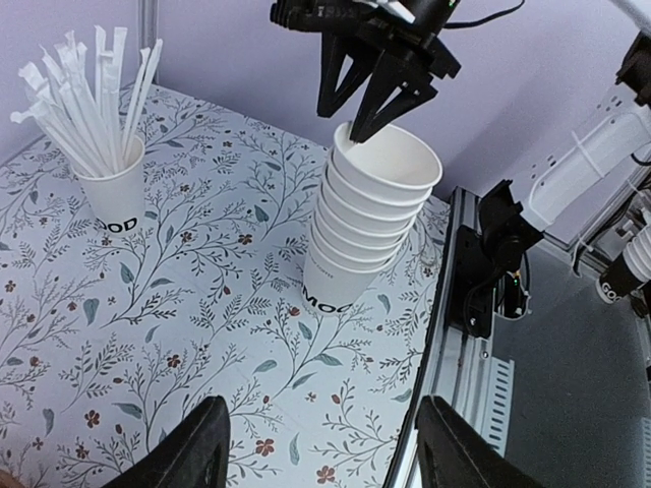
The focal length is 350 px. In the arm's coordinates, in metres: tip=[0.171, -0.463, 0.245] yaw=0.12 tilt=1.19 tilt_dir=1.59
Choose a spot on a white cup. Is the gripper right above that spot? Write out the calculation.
White cup: pixel (394, 167)
Going straight down, the gripper lands at: (258, 466)
Error right in the picture: about 0.075 m
Error up in the picture: about 0.215 m
Picture right, in the arm's axes = (cos(yaw), sin(yaw)) = (cos(0.12), sin(0.12)) = (0.993, 0.120)
Picture up, in the arm's axes = (-sin(yaw), cos(yaw)) = (-0.120, 0.993)
Move = error right * picture right + error up * picture up = 0.075 * (0.993, 0.120) + 0.215 * (-0.120, 0.993) = (0.049, 0.222) m
Goal = tip + move = (0.171, -0.463) + (0.049, 0.222) = (0.220, -0.241) m
Distance to move = sqrt(0.049^2 + 0.222^2) = 0.227 m
Lined up (within 0.02 m)? 0.227 >= 0.02, so no
